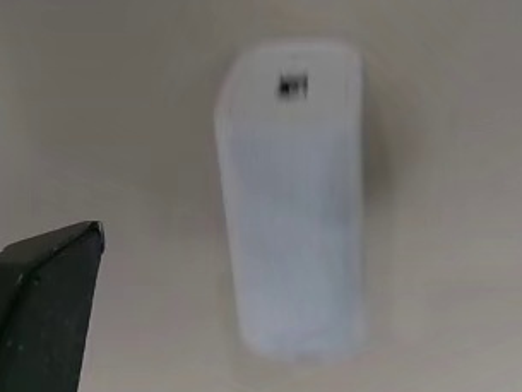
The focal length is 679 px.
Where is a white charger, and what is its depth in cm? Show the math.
Position in the image: (295, 199)
Edges: (223, 200), (362, 199)
Apparent size = √((362 - 223)² + (200 - 199)²) = 139 px
Real size ≈ 2.5 cm
Distance = focal length × real size / apparent size = 679 × 2.5 / 139 = 12.2 cm
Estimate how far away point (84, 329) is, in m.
0.097
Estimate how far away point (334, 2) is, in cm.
12.0
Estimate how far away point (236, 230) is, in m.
0.127
